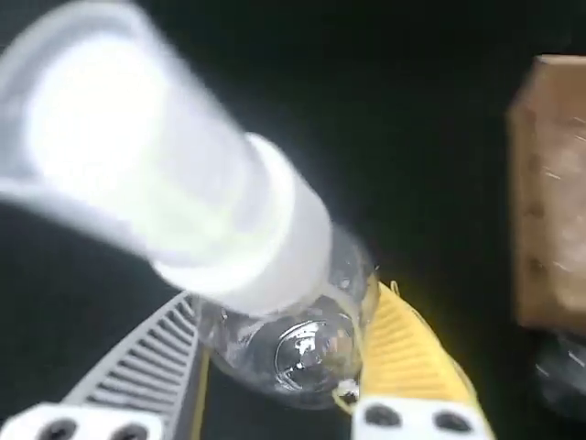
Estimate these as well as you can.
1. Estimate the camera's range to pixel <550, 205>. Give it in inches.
8.2in.
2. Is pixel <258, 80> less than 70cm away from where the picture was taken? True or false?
True.
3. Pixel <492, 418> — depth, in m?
0.209m.
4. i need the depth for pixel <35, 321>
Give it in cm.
26.7cm.
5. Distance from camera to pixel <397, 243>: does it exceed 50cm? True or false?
False.
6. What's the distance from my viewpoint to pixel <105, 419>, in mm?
72mm.
